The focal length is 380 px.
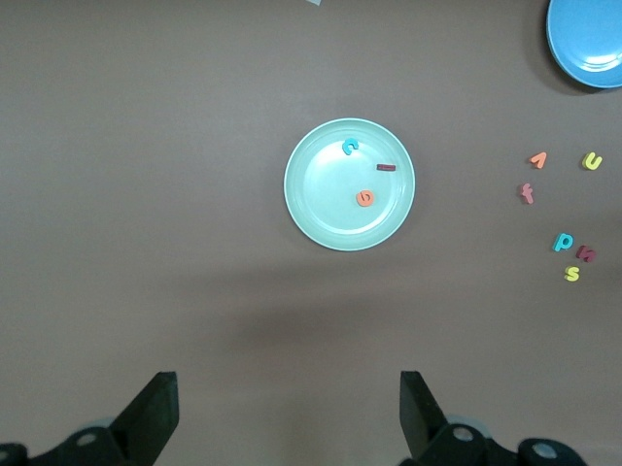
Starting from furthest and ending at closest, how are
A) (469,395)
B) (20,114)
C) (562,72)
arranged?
(469,395), (562,72), (20,114)

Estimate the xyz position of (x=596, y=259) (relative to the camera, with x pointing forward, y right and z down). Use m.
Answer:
(0.628, 0.475, 0.038)

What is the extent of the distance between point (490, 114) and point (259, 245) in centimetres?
41.5

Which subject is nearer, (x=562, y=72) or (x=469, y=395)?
(x=562, y=72)

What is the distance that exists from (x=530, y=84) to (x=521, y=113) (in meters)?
0.04

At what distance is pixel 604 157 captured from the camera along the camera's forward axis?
0.60 metres

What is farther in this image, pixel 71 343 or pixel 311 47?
pixel 71 343

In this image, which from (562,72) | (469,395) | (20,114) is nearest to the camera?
(20,114)

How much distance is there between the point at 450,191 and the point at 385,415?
1.292 feet

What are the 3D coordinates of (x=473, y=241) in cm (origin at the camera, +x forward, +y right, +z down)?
(61.2, 26.0, 0.6)

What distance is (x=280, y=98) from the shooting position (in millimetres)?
563

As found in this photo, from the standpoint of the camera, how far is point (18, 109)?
545 millimetres

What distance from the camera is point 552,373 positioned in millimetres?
653

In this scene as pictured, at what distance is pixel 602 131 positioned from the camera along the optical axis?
0.60 m

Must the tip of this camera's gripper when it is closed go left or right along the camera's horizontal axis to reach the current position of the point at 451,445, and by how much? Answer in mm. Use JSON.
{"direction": "right", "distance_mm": 47}

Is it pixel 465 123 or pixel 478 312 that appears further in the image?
pixel 478 312

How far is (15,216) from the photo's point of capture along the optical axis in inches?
22.28

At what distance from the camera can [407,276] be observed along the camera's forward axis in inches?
24.16

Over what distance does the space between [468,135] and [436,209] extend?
125 millimetres

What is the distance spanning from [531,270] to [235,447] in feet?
1.91

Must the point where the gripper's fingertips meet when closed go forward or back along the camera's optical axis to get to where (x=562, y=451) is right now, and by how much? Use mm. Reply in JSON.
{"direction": "back", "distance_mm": 71}

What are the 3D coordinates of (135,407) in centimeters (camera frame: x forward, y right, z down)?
(12.1, -5.8, 5.5)

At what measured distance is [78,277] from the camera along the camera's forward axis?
58.4cm

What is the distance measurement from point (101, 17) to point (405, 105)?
460 mm

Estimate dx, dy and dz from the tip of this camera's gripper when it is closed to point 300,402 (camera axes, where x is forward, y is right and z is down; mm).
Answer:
(470, -12, 217)

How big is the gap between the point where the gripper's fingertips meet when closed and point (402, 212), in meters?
0.45

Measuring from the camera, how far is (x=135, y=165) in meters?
0.56
